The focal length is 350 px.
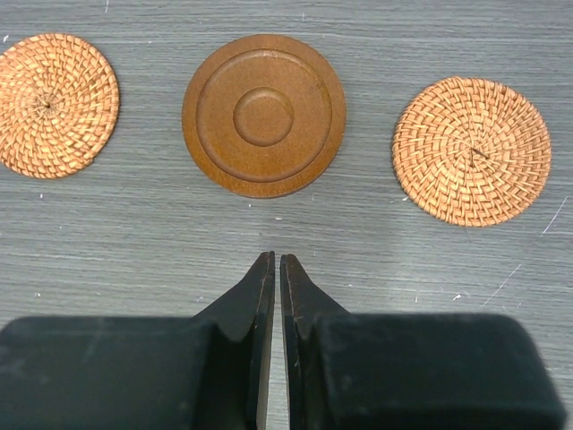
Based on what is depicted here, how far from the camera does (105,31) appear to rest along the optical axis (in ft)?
0.84

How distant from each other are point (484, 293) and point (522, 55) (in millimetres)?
160

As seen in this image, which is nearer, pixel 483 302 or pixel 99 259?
pixel 483 302

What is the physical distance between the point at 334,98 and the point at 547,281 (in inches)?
7.06

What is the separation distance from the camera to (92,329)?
0.03m

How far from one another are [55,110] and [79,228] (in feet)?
0.28

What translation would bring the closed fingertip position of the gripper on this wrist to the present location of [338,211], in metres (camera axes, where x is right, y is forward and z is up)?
(0.040, 0.085, 0.023)

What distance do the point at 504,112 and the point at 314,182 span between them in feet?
0.43

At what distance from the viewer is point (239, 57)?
0.24m

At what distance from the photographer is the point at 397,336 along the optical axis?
3.3 cm

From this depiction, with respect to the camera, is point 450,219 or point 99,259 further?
point 99,259

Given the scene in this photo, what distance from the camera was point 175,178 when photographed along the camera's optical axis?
0.24 metres

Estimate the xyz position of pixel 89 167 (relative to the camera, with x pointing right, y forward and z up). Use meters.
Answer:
(-0.138, 0.250, 0.037)

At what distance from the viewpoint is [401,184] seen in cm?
22.8

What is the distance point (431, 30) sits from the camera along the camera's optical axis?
0.24 m

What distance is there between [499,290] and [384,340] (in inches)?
9.20

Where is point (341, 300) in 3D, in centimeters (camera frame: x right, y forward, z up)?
(3.9, 23.1, -5.3)

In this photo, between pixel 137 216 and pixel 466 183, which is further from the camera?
pixel 137 216

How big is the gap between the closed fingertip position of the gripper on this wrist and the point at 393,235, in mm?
111

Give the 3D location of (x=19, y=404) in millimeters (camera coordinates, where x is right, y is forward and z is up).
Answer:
(-22, 29, -15)

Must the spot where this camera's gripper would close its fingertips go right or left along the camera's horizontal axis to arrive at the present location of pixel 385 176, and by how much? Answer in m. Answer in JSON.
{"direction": "right", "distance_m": 0.071}

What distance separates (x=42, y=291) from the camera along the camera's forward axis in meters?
0.25

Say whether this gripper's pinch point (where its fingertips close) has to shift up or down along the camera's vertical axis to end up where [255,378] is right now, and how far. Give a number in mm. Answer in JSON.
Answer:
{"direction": "down", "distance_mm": 19}

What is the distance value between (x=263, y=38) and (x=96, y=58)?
0.400 feet

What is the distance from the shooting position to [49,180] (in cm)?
25.2
